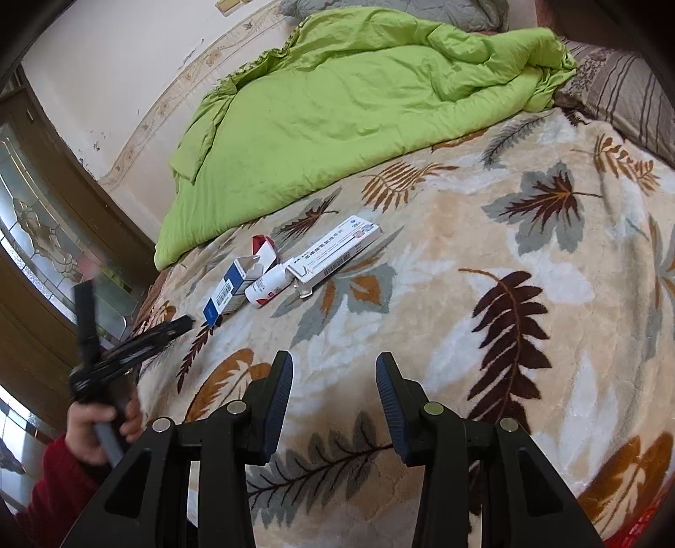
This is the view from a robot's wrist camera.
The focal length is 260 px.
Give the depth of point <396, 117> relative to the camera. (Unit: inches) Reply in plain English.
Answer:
Measured from the camera, point <396, 117> is 16.4 in away.
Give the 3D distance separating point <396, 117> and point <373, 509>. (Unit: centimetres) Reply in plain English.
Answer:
distance from point <396, 117> to point <373, 509> is roughly 57.2 cm
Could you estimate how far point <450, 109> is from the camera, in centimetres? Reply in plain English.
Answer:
The camera is separated from point <450, 109> by 35.0 cm.
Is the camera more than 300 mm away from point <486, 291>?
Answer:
no
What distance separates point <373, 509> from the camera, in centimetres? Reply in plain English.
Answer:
Seen from the camera, point <373, 509> lies at a depth of 11.7 cm.
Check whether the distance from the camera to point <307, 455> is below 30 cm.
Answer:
yes
